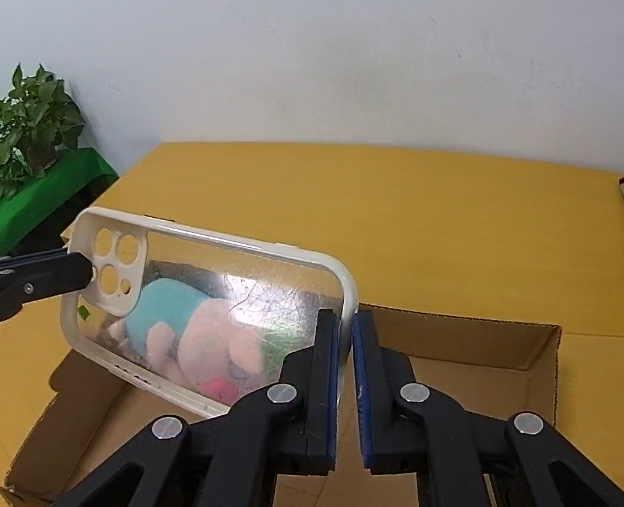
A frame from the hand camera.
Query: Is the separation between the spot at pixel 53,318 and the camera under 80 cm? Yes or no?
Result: Yes
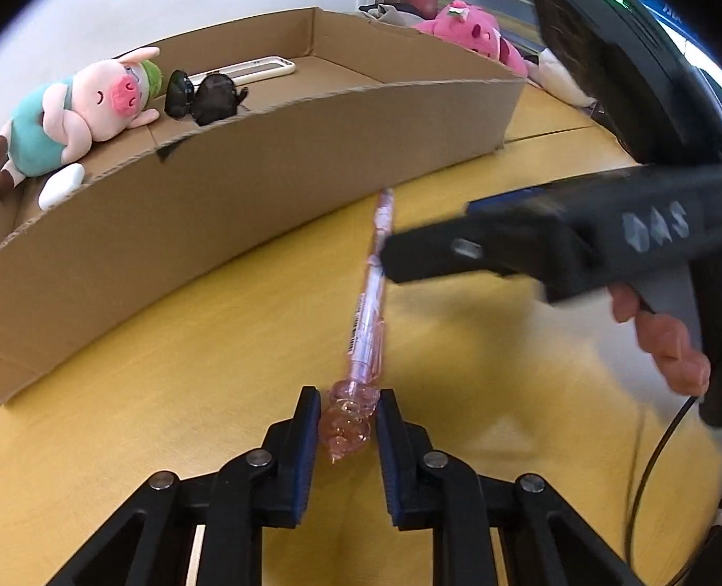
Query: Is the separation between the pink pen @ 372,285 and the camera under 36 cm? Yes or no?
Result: Yes
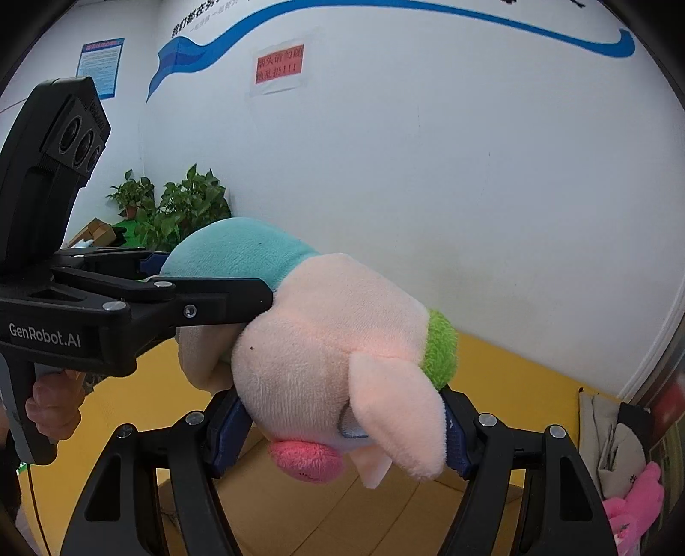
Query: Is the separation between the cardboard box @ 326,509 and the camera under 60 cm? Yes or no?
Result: Yes
